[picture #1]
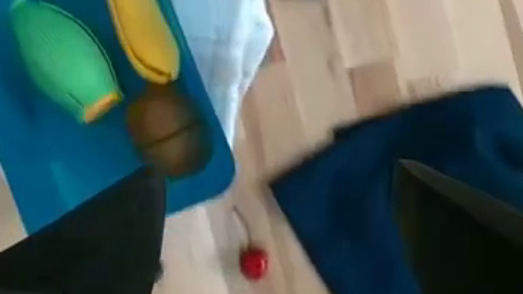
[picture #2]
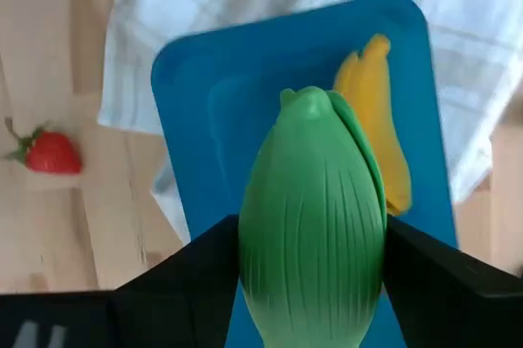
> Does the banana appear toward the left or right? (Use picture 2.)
right
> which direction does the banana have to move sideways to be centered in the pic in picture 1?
right
